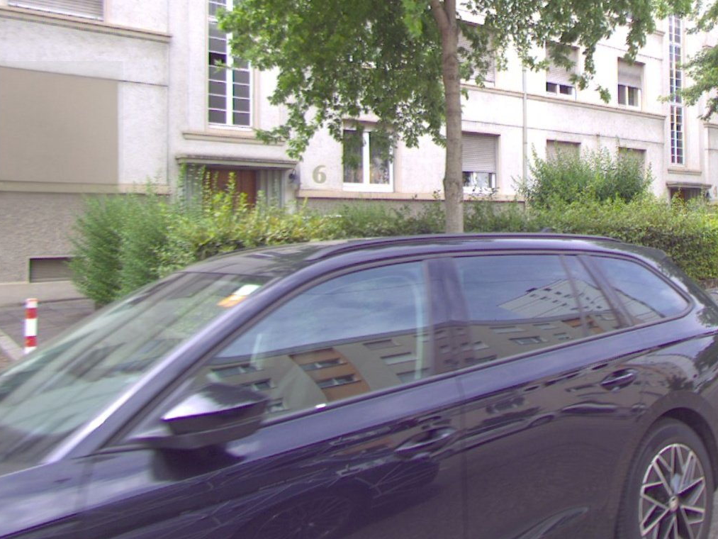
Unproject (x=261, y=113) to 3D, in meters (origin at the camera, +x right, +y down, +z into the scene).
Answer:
(-2.14, -3.39, 16.19)

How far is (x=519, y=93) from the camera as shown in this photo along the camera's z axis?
19.9 metres

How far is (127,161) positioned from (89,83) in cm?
154

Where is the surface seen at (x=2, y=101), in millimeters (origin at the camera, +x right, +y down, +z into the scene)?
(-6201, -2893, 13444)

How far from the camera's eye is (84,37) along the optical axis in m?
14.1

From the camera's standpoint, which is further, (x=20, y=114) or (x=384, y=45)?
(x=20, y=114)

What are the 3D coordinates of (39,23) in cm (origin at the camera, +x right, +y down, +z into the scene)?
(-575, -436, 1364)

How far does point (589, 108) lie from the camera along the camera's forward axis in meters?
21.5

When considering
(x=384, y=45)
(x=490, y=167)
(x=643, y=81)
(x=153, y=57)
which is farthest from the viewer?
(x=643, y=81)

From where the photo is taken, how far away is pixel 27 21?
533 inches

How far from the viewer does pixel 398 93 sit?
33.2ft

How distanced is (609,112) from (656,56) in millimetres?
3486

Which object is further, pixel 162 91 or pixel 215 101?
pixel 215 101

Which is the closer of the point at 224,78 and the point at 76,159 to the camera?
the point at 76,159

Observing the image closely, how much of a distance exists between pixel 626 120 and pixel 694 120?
15.4 ft

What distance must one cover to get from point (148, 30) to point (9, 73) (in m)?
2.57

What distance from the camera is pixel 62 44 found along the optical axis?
13.8 m

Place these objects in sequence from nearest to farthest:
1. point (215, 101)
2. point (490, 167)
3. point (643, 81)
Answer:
point (215, 101), point (490, 167), point (643, 81)

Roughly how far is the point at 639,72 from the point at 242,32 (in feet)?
59.9

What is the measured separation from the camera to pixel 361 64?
442 inches

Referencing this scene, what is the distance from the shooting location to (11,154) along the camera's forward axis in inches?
552

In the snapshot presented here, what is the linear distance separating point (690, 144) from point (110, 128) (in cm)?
2059

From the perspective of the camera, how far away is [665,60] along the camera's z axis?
78.0 feet
